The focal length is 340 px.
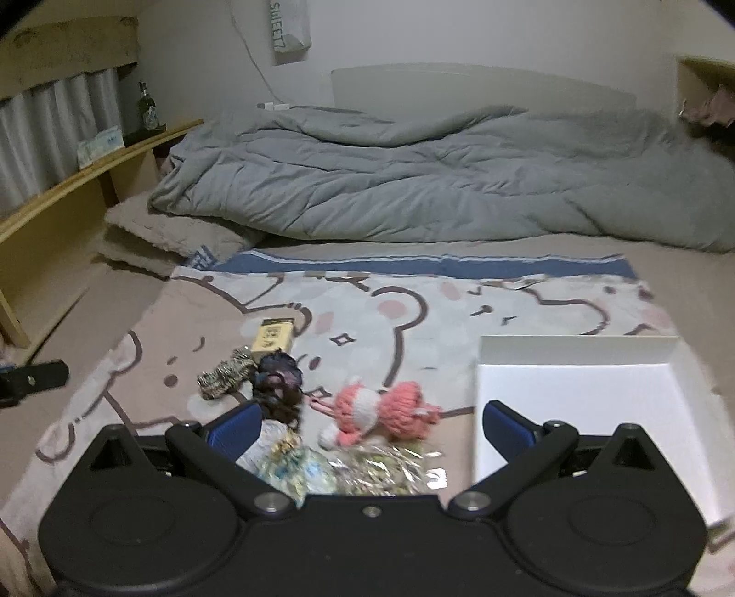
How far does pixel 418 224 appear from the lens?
0.722 meters

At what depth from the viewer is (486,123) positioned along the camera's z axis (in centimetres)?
87.8

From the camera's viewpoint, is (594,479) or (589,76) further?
(589,76)

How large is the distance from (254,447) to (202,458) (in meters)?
0.284

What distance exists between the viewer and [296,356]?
471 millimetres

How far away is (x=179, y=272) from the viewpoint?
2.050ft

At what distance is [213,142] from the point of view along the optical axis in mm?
808

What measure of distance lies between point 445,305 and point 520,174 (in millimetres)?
420

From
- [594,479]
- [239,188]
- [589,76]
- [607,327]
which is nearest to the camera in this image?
[594,479]

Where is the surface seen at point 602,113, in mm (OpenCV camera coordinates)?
(710, -646, 747)

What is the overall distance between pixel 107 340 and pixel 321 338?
479mm

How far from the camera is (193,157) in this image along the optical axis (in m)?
0.651

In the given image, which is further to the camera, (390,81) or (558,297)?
(390,81)

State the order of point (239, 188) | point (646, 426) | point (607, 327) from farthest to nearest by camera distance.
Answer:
point (239, 188) > point (607, 327) > point (646, 426)

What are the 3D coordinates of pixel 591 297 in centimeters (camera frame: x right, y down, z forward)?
(36.3, -3.7, 49.2)

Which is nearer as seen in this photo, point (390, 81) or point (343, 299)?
point (343, 299)

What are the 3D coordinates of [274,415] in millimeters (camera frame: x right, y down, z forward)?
(-113, 108, 364)

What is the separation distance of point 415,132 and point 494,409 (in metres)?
0.983

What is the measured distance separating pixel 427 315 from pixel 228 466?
0.461 m

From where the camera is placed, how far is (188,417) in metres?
0.399

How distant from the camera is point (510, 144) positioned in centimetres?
82.4

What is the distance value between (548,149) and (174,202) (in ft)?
3.237

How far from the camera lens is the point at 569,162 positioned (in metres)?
0.714
